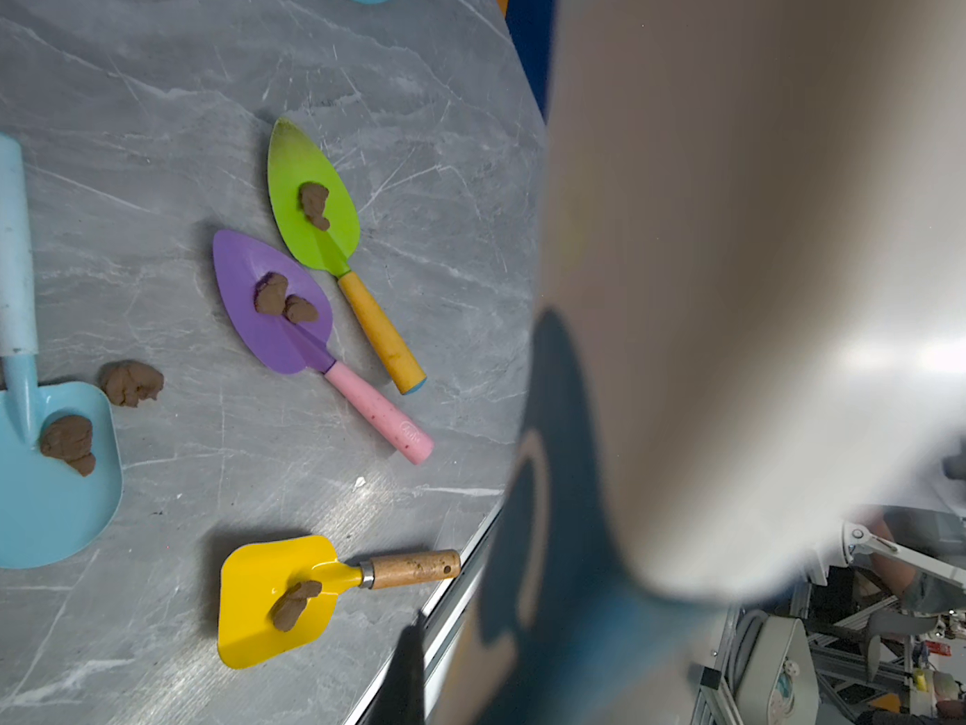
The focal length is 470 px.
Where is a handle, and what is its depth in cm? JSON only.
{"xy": [376, 407], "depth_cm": 36.6}
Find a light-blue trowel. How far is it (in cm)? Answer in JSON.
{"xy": [19, 509], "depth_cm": 23.7}
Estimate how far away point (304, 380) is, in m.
0.35
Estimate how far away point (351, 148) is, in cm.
40.2
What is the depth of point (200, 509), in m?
0.30
